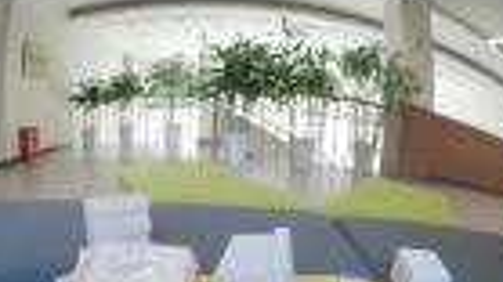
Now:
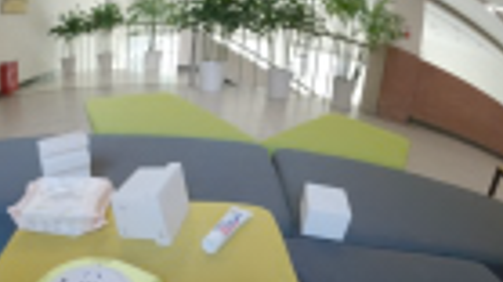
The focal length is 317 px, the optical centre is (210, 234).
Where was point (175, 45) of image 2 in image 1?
[194, 118]
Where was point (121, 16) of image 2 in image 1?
[140, 86]
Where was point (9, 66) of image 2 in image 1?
[29, 131]
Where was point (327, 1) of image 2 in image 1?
[342, 62]
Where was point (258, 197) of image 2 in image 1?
[347, 267]
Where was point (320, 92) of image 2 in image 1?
[340, 160]
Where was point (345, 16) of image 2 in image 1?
[360, 77]
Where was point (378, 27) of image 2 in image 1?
[393, 84]
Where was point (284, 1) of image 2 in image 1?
[302, 66]
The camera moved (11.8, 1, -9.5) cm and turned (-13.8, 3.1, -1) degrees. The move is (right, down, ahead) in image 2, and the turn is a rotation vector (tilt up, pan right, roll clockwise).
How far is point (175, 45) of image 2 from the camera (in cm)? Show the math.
Same point in image 1: (194, 118)
Lens distortion: too large to triangulate
Depth by eye ≈ 488.8 cm
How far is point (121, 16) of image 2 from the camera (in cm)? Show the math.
Same point in image 1: (140, 86)
Lens distortion: too large to triangulate
Depth by eye ≈ 458.4 cm
